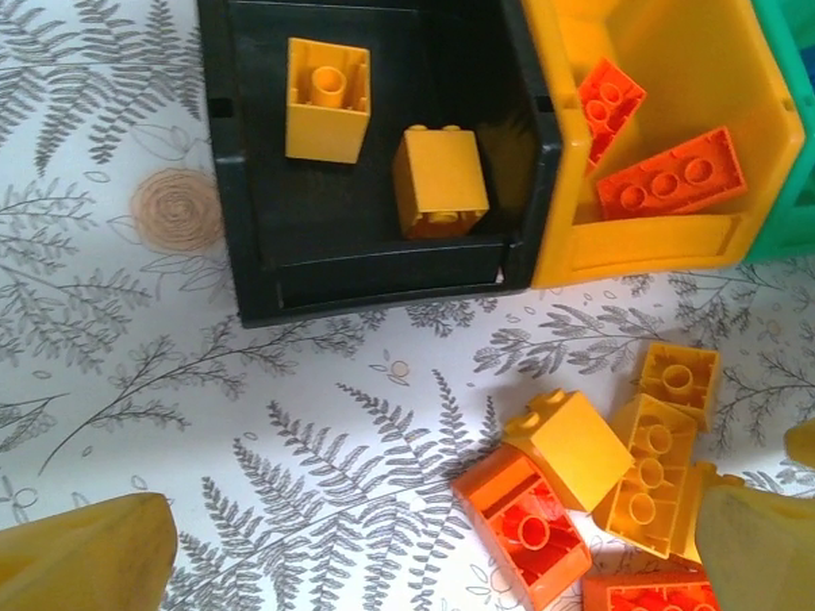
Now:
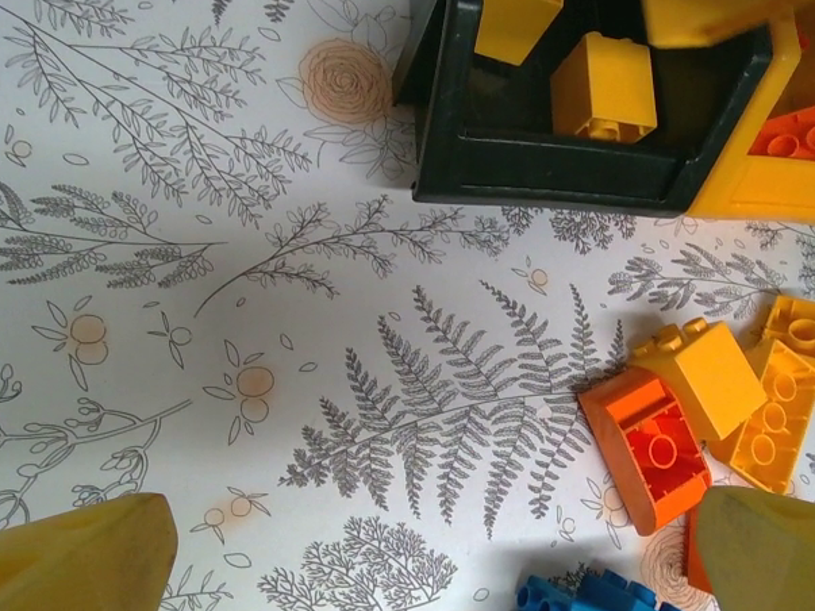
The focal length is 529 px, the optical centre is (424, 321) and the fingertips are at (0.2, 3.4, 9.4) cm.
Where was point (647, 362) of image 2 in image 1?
[514, 440]
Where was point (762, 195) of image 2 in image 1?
[603, 257]
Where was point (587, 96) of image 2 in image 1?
[413, 192]
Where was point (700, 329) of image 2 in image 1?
[560, 400]
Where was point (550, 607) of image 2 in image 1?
out of view
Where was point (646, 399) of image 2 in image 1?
[513, 480]
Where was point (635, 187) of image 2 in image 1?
[469, 274]
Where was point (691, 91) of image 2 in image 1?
[512, 173]
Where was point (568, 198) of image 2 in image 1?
[400, 297]
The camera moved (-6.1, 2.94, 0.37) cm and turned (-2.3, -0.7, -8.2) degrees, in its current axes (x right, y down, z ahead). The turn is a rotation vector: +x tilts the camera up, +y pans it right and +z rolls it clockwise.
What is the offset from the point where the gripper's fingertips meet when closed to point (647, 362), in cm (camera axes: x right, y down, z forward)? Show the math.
Match in image 1: (514, 440)
Lens distortion: small
Corrected for the turn = (514, 440) rotated by (2.3, 0.7, 8.2) degrees = (504, 430)
Parallax in x = 504 − 647 = -143 px
Pixels from centre = 504 − 424 = 80 px
Depth = (focal length × move right − pixels from centre × move ahead) / parallax = (529 × (-6.1) − 80 × 0.37) / (-143) = (-3226.9 − 29.6) / (-143) = -3256.5 / (-143) = 22.8 cm
Right of the camera = (x − centre x) × depth / focal length = (647 − 424) × 22.8 / 529 = 9.6 cm
Down from the camera = (y − centre y) × depth / focal length = (362 − 321) × 22.8 / 529 = 1.8 cm
Offset = (right, down, depth) − fingertips = (9.6, 1.8, 22.8) − (0.2, 3.4, 9.4) = (9.4, -1.6, 13.4) cm
Would the fingertips close on that exact spot? no
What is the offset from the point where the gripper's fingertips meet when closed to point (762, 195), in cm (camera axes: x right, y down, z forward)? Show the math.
Match in image 1: (603, 257)
Lens distortion: small
Corrected for the turn = (603, 257) rotated by (2.3, 0.7, 8.2) degrees = (620, 262)
Parallax in x = 620 − 762 = -142 px
Pixels from centre = 620 − 424 = 196 px
Depth = (focal length × move right − pixels from centre × move ahead) / parallax = (529 × (-6.1) − 196 × 0.37) / (-142) = (-3226.9 − 72.52) / (-142) = -3299.42 / (-142) = 23.2 cm
Right of the camera ≈ 15.0 cm
Down from the camera ≈ -5.6 cm
Offset = (right, down, depth) − fingertips = (15.0, -5.6, 23.2) − (0.2, 3.4, 9.4) = (14.8, -9.0, 13.8) cm
Would the fingertips close on that exact spot? no
